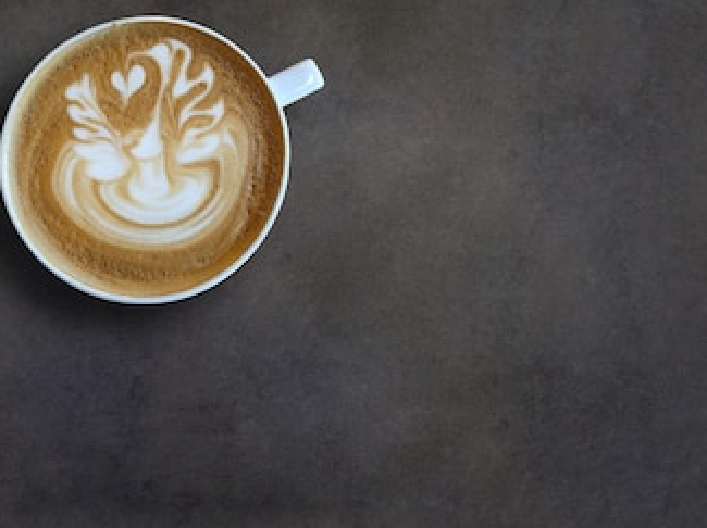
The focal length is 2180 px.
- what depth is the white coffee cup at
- 83.1 centimeters or so.
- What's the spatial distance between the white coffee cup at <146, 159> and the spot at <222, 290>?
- About 6.2 centimeters, straight-line.
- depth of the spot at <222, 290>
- 85.1 centimeters from the camera.
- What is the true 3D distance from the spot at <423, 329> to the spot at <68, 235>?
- I'd say 14.4 centimeters.
